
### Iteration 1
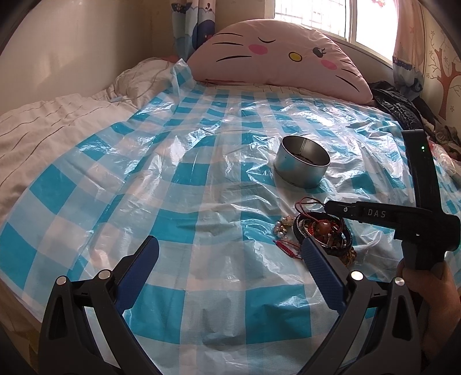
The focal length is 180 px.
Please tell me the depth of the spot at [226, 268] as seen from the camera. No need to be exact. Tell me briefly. Maybe 165 millimetres.
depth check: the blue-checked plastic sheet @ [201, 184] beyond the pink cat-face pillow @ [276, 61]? no

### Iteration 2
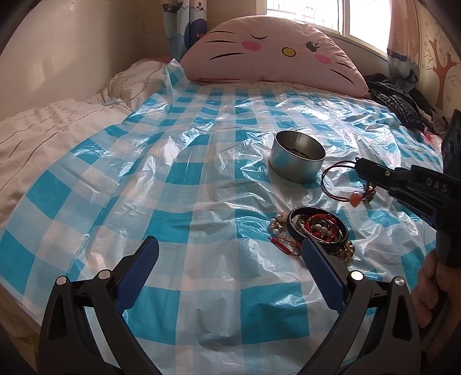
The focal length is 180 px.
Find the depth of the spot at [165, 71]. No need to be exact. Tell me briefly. Looks like 556 millimetres.
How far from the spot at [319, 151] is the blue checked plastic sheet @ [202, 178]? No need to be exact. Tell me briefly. Roughly 219 millimetres in a straight line.
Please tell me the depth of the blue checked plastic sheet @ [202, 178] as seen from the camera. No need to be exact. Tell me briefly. Around 282 millimetres.
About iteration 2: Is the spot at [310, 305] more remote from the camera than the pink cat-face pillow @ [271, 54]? no

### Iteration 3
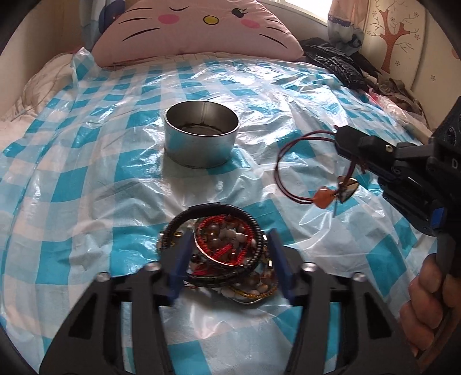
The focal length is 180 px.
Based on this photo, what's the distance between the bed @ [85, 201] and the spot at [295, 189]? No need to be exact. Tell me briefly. It's about 251 millimetres.
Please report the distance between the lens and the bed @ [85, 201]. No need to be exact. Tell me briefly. The camera is 156 millimetres from the bed @ [85, 201].
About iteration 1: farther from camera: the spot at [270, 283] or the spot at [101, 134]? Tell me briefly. The spot at [101, 134], I'd say.
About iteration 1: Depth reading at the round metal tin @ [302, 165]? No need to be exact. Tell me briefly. The round metal tin @ [302, 165] sits about 260 millimetres away.
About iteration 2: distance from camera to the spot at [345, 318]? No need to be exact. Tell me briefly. 39 millimetres.
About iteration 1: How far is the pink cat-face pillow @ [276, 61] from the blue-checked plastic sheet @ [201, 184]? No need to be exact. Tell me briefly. roughly 822 millimetres
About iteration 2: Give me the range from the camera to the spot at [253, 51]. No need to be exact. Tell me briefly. That's 693 millimetres.
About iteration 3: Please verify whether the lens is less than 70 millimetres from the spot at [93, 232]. no
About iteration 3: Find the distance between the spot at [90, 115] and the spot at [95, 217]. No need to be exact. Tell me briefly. About 274 millimetres, straight-line.
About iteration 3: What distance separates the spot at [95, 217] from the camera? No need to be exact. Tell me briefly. I'd say 143 millimetres.
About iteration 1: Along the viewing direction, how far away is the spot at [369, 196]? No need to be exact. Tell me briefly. 261 millimetres from the camera.
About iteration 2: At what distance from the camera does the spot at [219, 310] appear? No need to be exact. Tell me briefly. About 126 millimetres from the camera.
